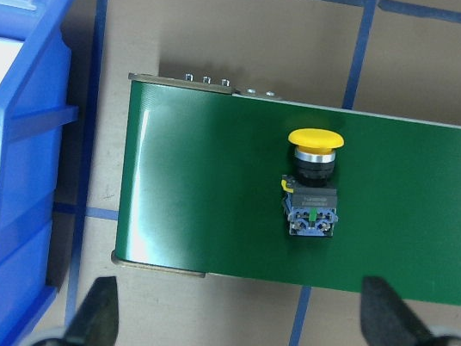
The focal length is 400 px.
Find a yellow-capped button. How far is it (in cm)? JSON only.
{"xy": [311, 139], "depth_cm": 30.1}
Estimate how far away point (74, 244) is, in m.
0.42
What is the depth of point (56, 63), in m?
0.35
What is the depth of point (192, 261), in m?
0.34
